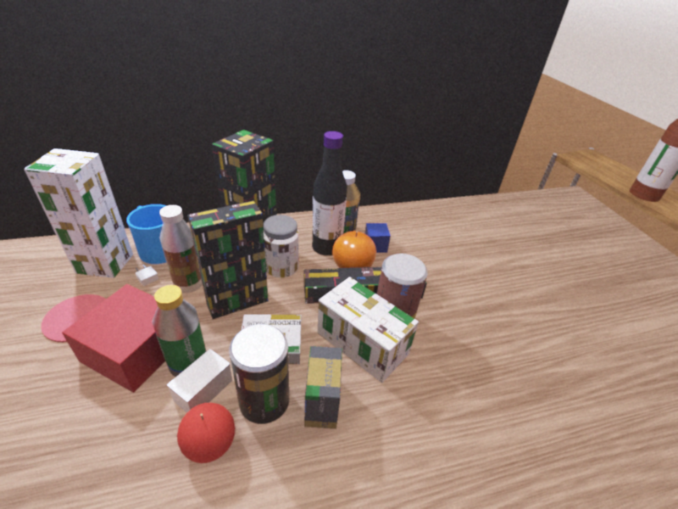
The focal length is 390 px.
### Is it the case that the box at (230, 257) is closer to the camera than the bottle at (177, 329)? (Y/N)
N.

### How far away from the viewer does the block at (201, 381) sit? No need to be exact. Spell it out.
Fifty centimetres.

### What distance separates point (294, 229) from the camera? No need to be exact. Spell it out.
Sixty-six centimetres.

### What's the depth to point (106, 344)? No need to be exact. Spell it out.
Fifty centimetres.

